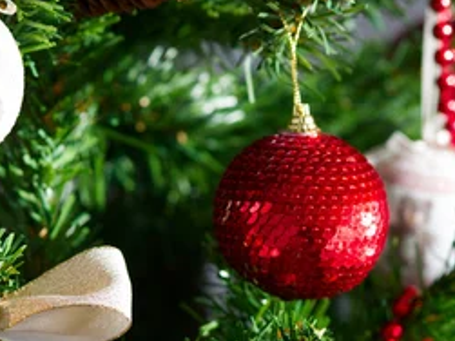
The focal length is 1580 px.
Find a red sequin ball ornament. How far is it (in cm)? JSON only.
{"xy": [301, 214], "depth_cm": 63.4}
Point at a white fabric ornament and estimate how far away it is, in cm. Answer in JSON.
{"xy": [432, 205], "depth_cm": 78.0}
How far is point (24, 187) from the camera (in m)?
0.705
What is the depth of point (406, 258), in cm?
77.6
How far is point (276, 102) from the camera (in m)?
0.880
